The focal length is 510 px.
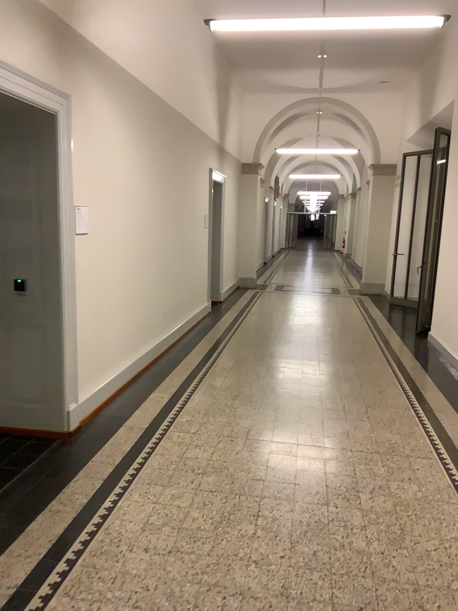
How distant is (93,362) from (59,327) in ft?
2.37

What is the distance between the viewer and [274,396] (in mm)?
4824

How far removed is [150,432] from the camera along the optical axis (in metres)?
3.94

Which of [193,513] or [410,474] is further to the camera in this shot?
[410,474]

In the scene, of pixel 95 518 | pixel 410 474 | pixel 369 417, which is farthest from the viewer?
pixel 369 417

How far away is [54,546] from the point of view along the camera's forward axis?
2.54m

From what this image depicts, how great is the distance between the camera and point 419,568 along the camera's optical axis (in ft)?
8.22

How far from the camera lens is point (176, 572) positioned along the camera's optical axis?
2408 mm

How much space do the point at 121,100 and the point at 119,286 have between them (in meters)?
1.71

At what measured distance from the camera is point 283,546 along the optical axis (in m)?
2.62

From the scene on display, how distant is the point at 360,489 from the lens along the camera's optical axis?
322cm

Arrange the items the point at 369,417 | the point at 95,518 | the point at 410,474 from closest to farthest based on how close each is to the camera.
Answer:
1. the point at 95,518
2. the point at 410,474
3. the point at 369,417

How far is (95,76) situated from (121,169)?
2.73 feet

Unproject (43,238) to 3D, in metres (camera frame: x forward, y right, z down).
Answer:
(3.63, -1.33, -0.43)

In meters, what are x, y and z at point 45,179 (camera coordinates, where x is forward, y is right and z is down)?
(3.55, -1.28, -0.84)

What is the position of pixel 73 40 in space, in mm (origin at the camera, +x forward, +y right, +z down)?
(3670, -1117, -1870)

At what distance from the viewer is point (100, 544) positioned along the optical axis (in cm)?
259

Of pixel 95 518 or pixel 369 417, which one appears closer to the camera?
pixel 95 518

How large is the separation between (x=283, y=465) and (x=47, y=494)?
153cm

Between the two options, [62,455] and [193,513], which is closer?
[193,513]

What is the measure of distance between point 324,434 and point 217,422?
2.86ft

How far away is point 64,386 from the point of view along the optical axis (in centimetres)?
380

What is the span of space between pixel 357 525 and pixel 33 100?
3173 millimetres
